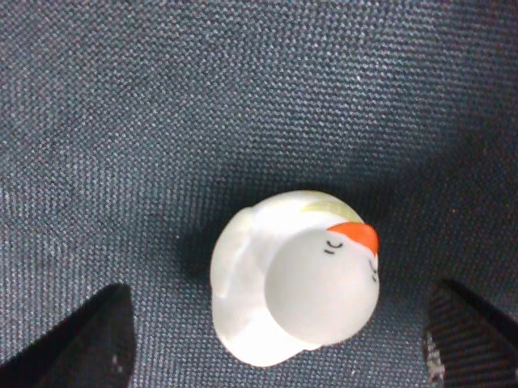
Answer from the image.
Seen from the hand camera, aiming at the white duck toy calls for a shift up.
